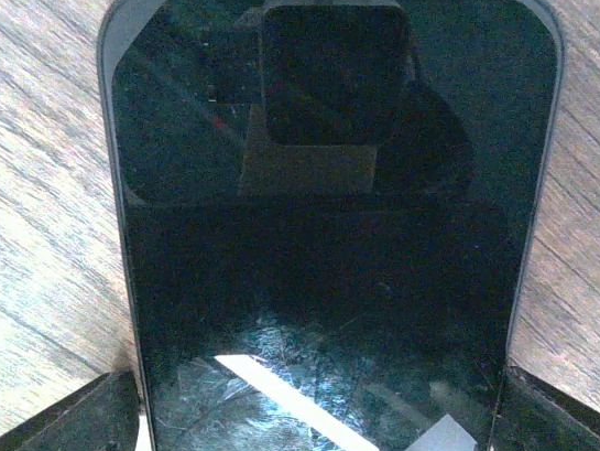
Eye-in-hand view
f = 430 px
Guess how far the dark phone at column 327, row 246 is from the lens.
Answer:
About 0.078 meters.
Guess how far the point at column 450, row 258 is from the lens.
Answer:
About 0.079 meters.
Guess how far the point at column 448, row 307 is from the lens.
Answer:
About 0.082 meters.
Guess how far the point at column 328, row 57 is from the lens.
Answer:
About 0.069 meters.
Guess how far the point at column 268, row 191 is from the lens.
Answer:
About 0.075 meters.
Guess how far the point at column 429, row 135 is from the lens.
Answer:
About 0.073 meters.
